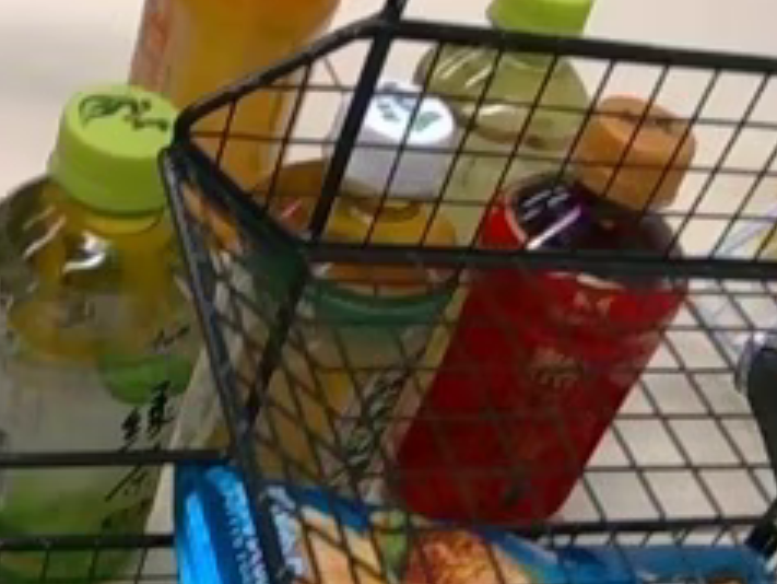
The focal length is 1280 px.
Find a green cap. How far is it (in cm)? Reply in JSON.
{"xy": [109, 136], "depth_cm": 28.1}
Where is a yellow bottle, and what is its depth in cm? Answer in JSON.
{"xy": [539, 116], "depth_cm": 33.0}
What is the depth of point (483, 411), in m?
0.363
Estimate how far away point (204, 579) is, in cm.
29.7
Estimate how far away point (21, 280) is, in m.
0.298
